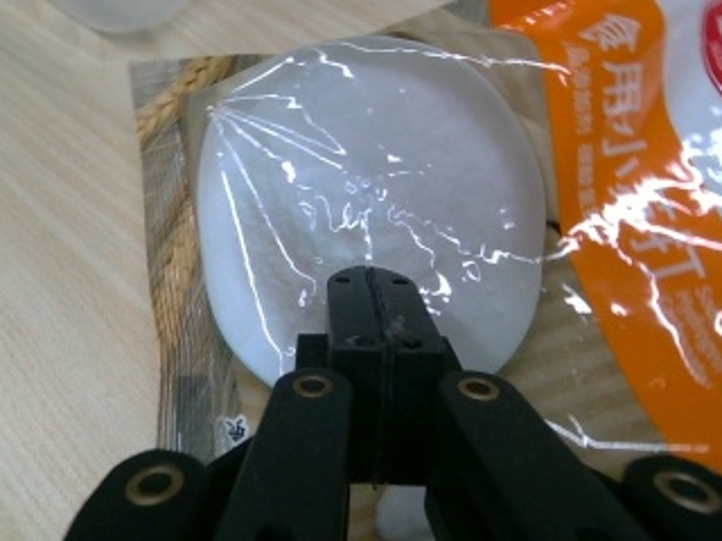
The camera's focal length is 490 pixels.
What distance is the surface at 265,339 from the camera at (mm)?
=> About 115 millimeters.
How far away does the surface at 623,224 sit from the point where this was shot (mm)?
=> About 140 millimeters.
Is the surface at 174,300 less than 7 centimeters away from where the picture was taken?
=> No.
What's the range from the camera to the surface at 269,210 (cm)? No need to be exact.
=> About 13 centimeters.
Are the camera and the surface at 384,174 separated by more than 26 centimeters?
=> No.
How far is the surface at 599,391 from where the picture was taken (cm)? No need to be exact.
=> About 12 centimeters.
